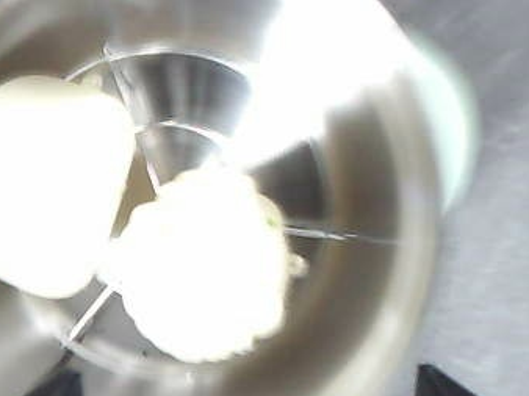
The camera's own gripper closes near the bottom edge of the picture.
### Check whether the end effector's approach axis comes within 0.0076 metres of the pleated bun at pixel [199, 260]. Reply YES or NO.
NO.

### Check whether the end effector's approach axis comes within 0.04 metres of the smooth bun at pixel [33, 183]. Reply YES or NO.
NO.

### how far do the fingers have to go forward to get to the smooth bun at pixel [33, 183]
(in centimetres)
7.4 centimetres.

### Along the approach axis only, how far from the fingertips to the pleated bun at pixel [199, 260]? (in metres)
0.081 metres.

